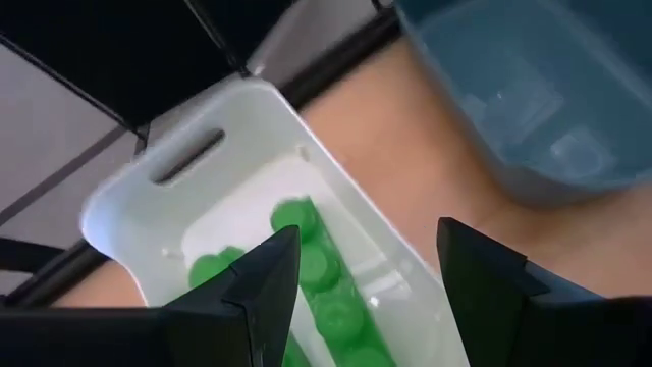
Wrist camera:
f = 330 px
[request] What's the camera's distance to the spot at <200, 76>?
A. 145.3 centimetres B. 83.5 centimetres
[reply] A.
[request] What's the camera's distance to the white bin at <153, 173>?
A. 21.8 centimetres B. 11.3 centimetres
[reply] A.
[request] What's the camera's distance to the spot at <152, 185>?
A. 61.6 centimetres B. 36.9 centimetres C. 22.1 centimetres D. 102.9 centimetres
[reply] C.
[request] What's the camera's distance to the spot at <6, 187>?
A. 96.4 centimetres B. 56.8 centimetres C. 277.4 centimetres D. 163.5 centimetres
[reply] D.
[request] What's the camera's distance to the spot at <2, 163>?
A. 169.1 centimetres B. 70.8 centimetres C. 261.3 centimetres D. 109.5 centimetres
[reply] A.
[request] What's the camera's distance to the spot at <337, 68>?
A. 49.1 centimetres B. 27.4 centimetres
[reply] B.
